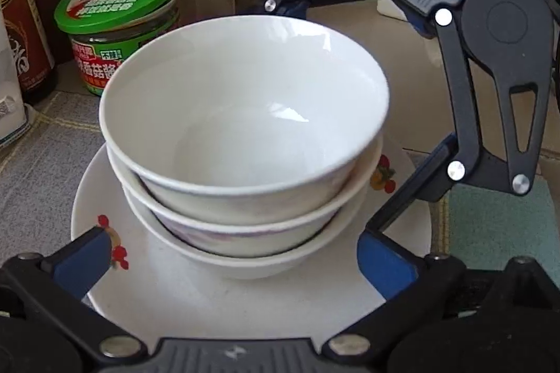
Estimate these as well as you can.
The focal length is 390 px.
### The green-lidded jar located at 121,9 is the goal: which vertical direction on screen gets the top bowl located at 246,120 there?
Up.

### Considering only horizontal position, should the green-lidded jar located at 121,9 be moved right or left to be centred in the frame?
Right.

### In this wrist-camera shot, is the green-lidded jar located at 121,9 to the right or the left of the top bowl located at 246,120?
Left.

